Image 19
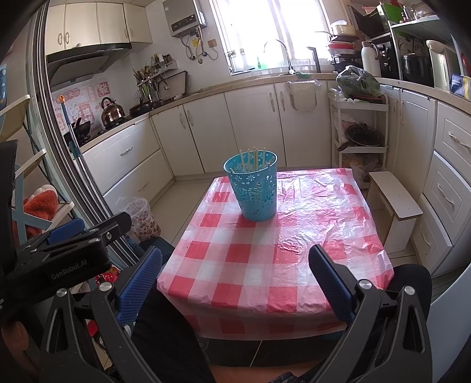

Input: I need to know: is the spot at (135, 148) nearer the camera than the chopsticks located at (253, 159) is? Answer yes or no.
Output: no
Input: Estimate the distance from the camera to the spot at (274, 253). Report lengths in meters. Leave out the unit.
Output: 0.39
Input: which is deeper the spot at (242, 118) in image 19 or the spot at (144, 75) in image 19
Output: spot at (144, 75) in image 19
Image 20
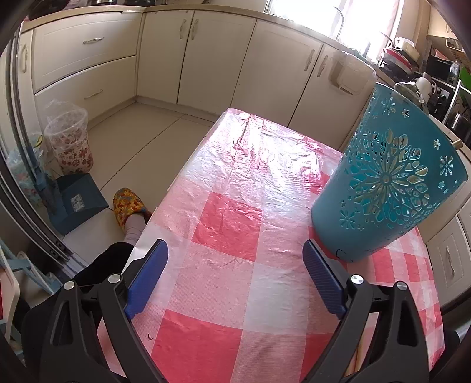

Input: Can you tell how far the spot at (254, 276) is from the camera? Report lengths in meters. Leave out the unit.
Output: 0.13
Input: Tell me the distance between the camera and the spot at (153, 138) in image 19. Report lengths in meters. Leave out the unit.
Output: 1.47
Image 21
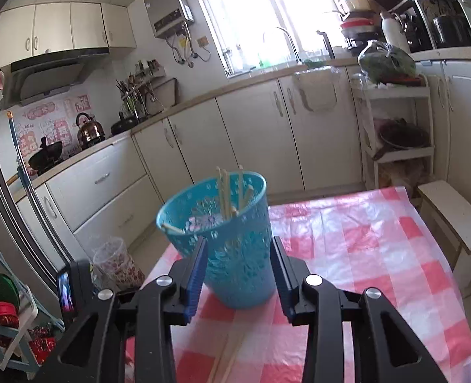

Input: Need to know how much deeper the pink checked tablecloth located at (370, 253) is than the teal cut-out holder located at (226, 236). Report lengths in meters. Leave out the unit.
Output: 0.06
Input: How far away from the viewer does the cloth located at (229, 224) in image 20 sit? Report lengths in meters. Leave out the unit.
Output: 0.16
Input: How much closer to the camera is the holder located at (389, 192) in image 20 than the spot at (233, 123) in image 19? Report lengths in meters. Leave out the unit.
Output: 1.18
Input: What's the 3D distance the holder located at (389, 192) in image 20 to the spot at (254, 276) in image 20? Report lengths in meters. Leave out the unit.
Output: 0.12
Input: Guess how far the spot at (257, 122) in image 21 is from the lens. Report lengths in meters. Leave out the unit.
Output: 1.05
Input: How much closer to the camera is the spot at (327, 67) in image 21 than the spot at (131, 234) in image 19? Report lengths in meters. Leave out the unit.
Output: 0.35
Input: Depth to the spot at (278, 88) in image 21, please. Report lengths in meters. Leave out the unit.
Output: 0.92
